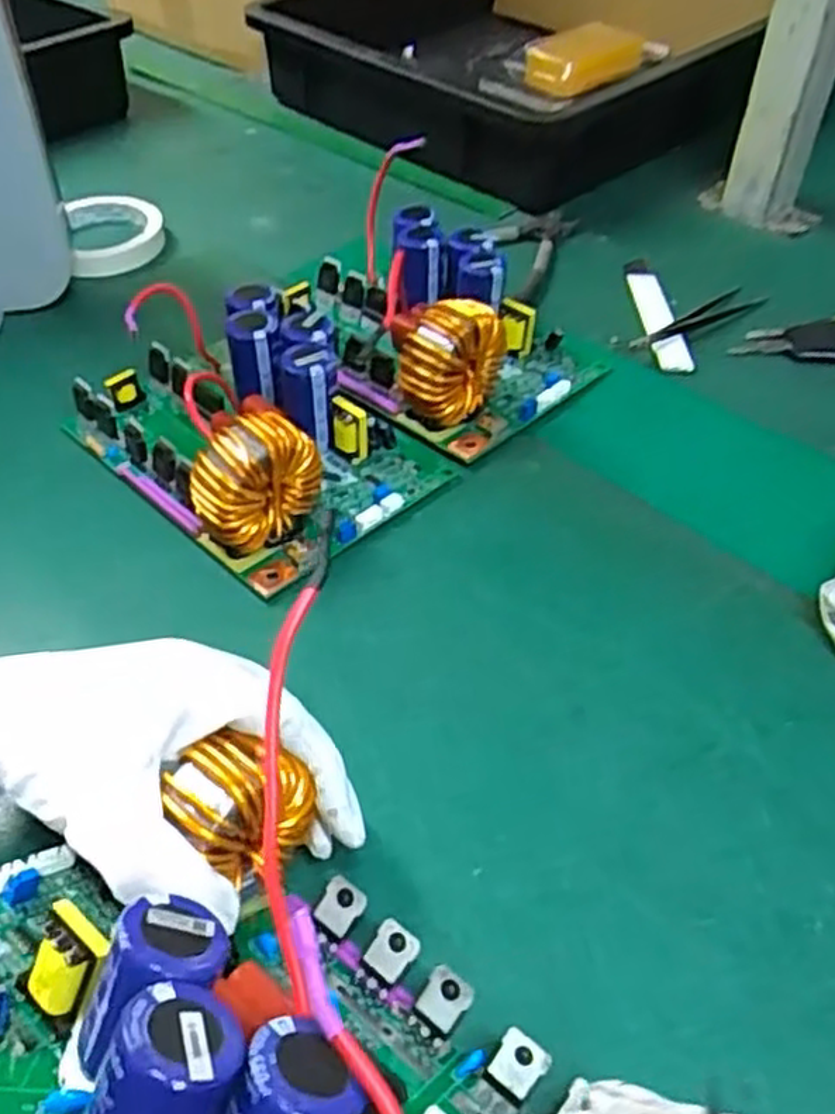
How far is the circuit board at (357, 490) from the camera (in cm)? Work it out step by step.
Endpoints: (124, 311), (422, 501)
Physical span ≈ 19.5 cm
Span in pixels = √((422 - 124)² + (501 - 311)²) = 353 px
Focal length ≈ 910 px
Depth = focal length · physical span / span in pixels = 910 · 19.5 / 353 = 50.3 cm
